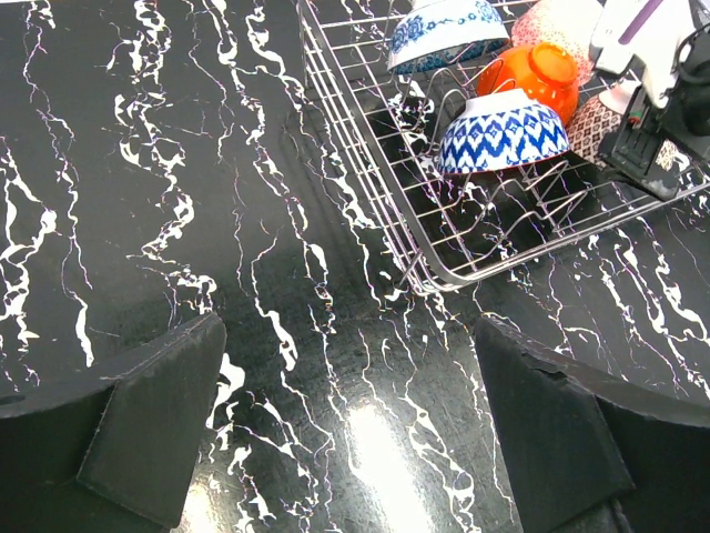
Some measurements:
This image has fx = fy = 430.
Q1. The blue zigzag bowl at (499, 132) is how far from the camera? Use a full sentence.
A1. From the viewpoint of this photo, the blue zigzag bowl at (499, 132) is 0.345 meters away.

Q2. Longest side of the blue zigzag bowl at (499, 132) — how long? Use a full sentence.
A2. A ruler laid along the blue zigzag bowl at (499, 132) would read about 0.099 meters.

